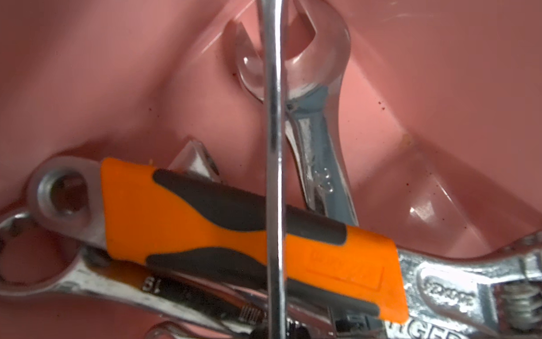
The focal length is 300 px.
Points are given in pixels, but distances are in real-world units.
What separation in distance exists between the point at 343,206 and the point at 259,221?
3.1cm

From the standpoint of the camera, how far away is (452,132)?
0.100 meters

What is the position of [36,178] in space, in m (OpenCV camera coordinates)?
(-0.068, 0.002, 0.089)

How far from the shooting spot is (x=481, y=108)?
0.082 m

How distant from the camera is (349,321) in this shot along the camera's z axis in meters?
0.086

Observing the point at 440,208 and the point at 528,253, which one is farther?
the point at 440,208

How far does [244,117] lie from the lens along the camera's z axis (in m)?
0.120

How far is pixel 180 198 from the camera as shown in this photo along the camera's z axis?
0.286ft

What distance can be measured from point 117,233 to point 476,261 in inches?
4.32

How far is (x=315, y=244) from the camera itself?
3.38 inches

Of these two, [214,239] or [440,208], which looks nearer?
[214,239]

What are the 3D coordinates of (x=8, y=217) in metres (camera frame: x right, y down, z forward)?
(-0.078, 0.013, 0.091)

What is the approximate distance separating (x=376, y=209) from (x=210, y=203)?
0.079 m

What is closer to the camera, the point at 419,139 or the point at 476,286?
the point at 476,286

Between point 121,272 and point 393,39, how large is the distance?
0.356ft

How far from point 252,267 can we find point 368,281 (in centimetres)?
3.3

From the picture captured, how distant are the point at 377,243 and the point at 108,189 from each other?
80 mm

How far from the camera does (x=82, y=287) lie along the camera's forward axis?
0.298 feet

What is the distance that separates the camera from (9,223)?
0.091 m

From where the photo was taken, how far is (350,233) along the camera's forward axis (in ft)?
0.290

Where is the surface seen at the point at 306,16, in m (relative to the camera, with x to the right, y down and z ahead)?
(0.014, -0.053, 0.112)
